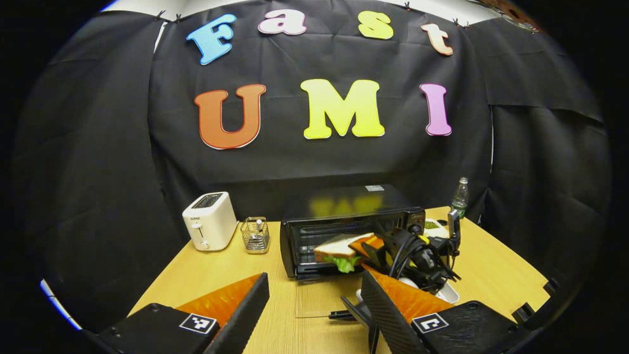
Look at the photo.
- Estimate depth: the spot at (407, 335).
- 5.4 cm
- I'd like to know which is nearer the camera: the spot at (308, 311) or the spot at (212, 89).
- the spot at (308, 311)
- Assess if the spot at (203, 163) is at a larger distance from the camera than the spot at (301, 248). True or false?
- true
